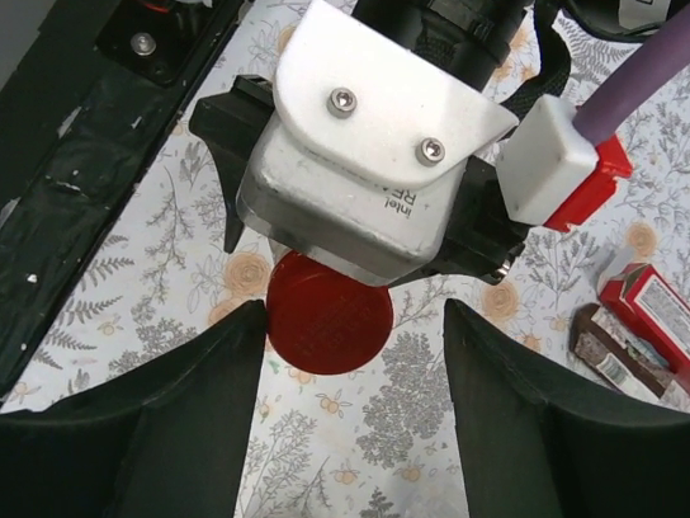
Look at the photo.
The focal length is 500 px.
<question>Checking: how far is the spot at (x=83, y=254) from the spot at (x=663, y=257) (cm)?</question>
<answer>About 56.9cm.</answer>
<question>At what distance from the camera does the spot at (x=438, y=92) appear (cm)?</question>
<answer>The depth is 10.2cm.</answer>
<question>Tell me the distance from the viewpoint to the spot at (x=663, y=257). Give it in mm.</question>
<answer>It's about 525mm away.</answer>
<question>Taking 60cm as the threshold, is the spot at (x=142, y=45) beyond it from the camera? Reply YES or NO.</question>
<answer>NO</answer>
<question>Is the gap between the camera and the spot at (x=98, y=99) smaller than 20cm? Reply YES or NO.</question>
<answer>NO</answer>
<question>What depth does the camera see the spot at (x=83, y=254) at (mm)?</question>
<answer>404mm or so.</answer>
